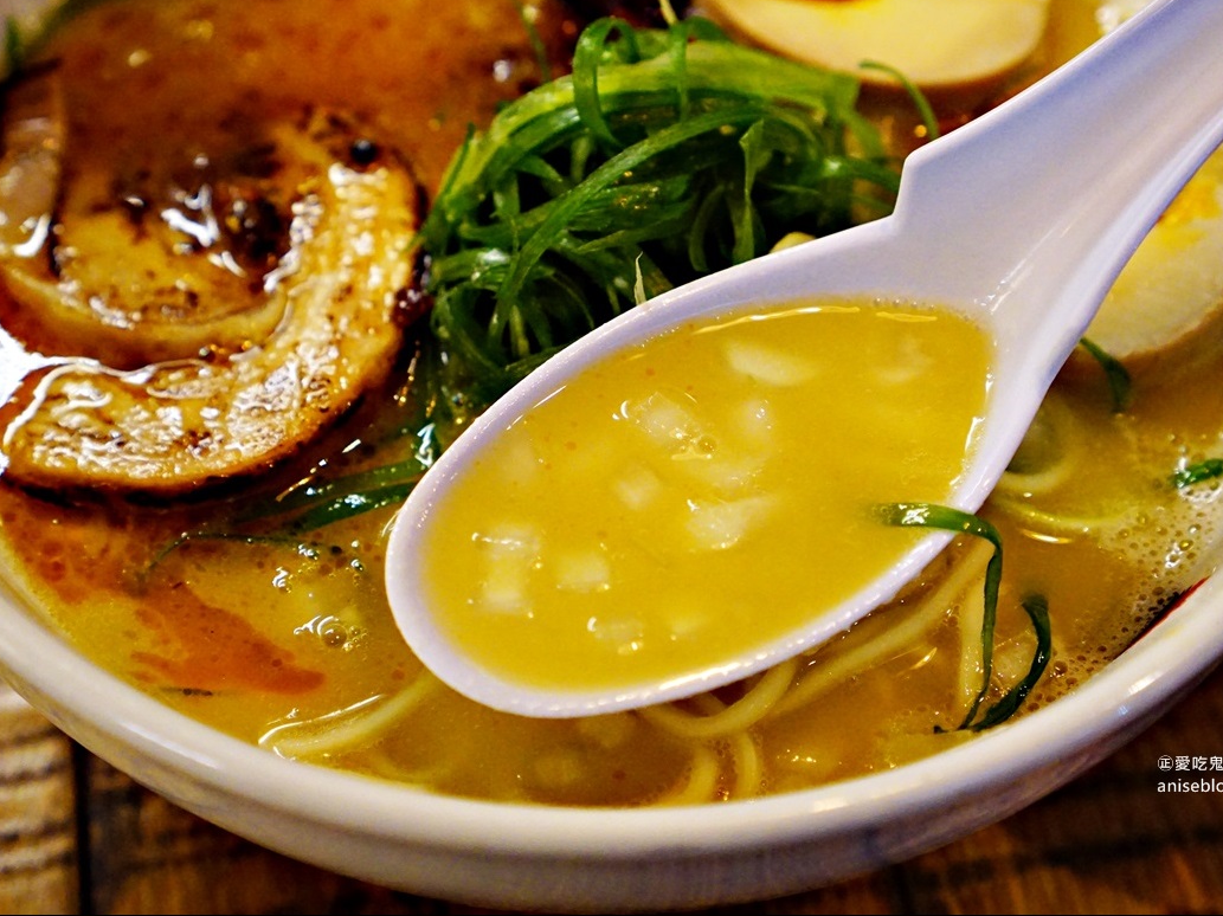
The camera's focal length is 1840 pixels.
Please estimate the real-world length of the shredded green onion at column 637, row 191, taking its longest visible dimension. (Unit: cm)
6.8
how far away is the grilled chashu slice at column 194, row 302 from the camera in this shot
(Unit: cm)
24.3
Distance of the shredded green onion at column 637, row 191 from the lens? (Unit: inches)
9.1
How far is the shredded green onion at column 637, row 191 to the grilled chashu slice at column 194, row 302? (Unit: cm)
6.1
